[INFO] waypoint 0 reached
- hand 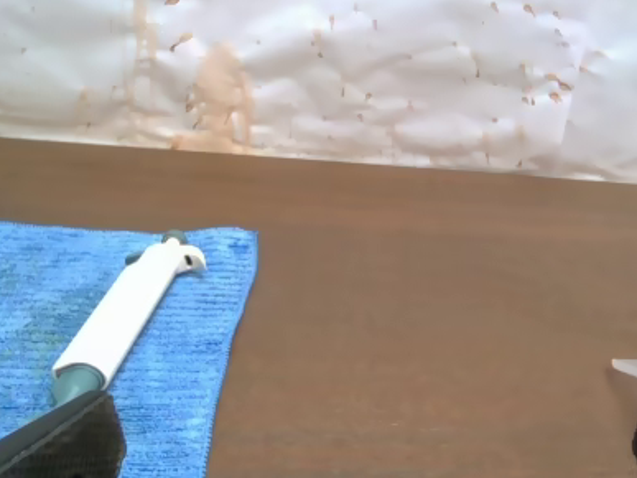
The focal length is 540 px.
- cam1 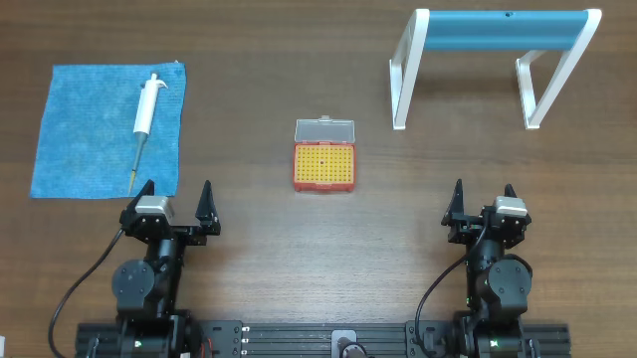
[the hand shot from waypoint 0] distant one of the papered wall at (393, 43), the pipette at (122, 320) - the papered wall
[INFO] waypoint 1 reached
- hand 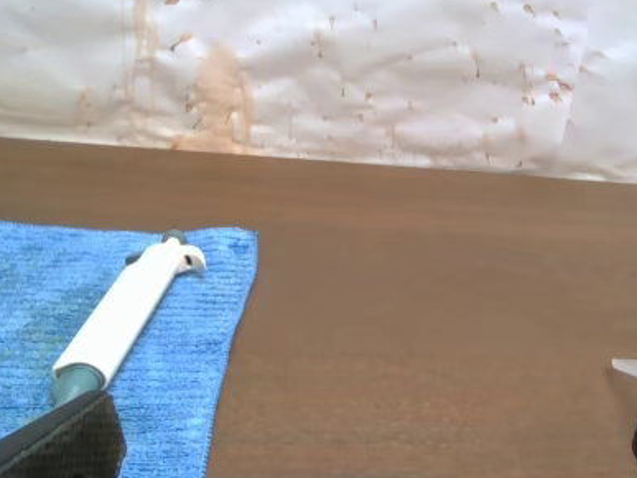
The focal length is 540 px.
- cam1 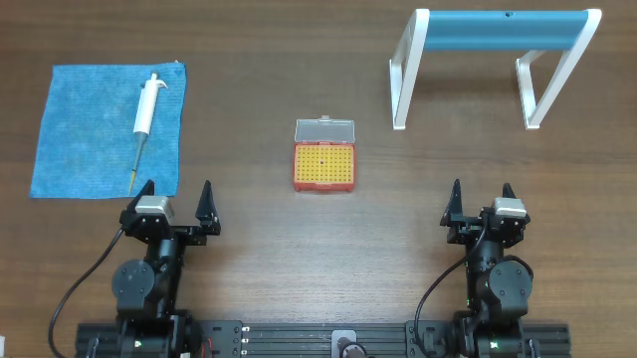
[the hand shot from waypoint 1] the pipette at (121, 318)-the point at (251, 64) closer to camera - the pipette at (121, 318)
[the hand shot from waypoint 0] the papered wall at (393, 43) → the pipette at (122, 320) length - 391 mm
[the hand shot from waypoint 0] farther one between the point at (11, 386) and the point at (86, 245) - the point at (86, 245)
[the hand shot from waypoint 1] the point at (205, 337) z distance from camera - 355 mm
